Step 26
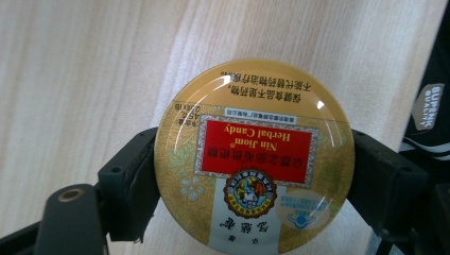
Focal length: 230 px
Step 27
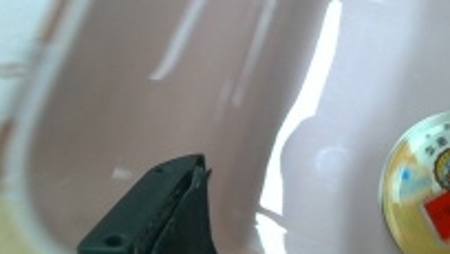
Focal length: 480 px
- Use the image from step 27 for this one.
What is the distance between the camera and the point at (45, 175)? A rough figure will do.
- 5 inches.
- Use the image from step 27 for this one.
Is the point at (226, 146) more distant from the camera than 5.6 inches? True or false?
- True.
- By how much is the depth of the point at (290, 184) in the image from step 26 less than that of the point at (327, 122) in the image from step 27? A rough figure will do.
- 6 inches.
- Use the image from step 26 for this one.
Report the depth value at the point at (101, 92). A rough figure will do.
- 4 inches.
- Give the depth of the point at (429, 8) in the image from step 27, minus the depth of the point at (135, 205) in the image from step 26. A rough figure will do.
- 6 inches.
